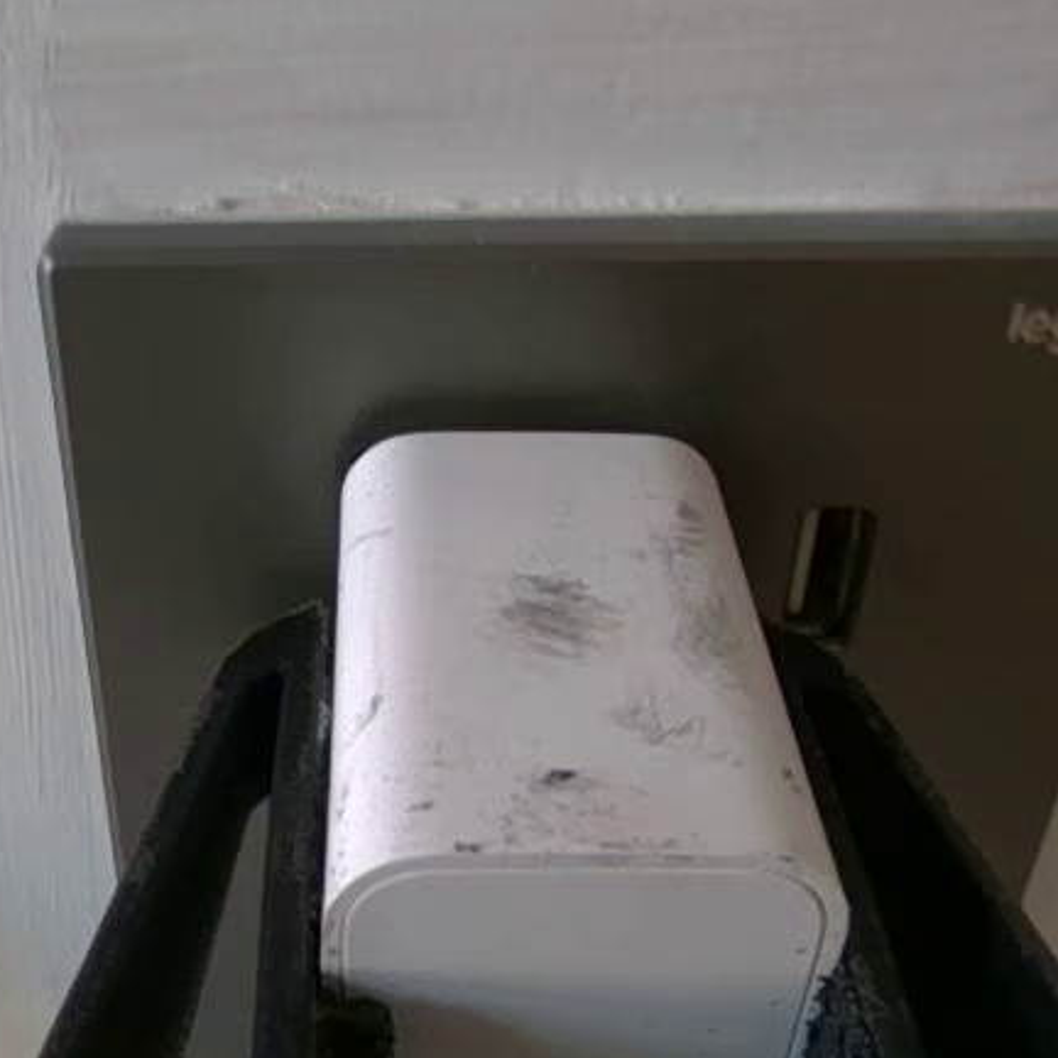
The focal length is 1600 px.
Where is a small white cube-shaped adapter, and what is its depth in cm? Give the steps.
Pixel: (584, 914)
Edges: (324, 907), (843, 907)
Size in the image = 843 - 324 = 519 px
True size ≈ 2.9 cm
Depth = focal length · true size / size in the image = 1600 · 2.9 / 519 = 8.9 cm
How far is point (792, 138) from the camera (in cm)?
11.4
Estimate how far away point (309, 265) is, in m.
0.11
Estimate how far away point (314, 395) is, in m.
0.12
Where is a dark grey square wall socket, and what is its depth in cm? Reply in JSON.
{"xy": [922, 375], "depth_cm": 11.7}
